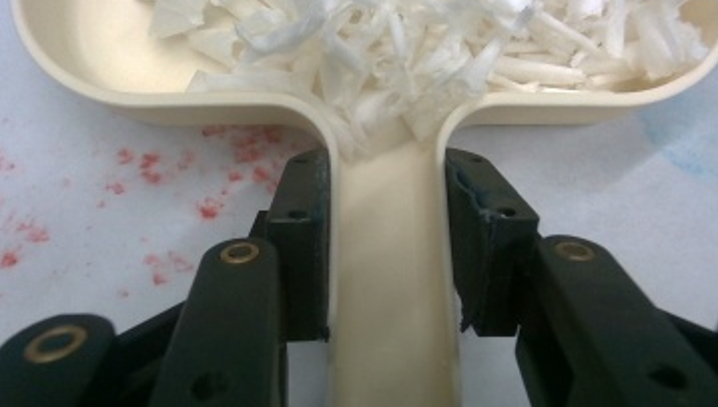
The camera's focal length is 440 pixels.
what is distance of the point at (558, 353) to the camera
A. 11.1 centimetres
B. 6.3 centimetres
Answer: B
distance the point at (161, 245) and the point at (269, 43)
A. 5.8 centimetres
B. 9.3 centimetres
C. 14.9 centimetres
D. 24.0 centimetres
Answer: A
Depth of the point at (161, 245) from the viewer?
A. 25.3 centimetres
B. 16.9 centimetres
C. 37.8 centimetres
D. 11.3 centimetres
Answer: D
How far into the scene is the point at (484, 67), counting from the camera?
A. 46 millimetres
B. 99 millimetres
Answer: B
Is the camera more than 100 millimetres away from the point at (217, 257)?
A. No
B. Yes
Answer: A
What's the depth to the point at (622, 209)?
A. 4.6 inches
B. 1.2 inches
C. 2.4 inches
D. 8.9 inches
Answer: A
